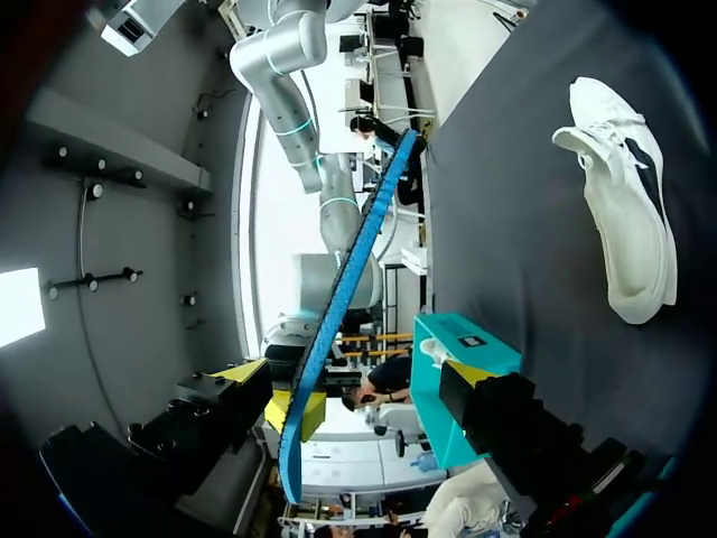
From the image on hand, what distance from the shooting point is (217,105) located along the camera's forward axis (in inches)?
99.29

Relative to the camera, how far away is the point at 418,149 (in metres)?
2.16

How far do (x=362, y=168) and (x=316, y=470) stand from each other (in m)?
4.03

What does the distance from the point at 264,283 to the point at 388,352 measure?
6.513 feet

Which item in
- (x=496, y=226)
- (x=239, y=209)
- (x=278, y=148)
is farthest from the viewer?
(x=278, y=148)

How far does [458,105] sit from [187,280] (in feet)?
11.26

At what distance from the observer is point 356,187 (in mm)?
3030

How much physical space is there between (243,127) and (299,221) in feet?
5.60

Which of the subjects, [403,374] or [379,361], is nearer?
[403,374]

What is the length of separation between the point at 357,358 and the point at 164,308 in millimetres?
2570

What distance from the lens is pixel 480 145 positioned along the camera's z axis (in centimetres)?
47.4

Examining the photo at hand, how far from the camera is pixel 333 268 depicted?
0.38 meters

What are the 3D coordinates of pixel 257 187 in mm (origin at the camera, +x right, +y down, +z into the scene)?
(-1486, -1299, 3148)

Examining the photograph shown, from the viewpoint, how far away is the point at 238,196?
2.78 meters

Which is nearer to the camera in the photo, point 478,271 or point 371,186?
point 478,271

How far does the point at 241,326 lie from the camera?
2.92m

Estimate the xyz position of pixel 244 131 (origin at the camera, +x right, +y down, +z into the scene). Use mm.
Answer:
(-1598, -2044, 2657)

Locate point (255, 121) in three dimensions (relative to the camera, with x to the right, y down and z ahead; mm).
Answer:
(-1479, -2251, 2718)

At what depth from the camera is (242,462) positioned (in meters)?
2.49

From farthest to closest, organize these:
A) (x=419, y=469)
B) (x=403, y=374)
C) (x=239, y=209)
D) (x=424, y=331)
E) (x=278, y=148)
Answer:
(x=278, y=148) > (x=239, y=209) > (x=419, y=469) > (x=403, y=374) > (x=424, y=331)

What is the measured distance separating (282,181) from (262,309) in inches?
75.93

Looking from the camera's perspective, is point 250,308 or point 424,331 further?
point 250,308

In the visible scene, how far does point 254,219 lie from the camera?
3190mm
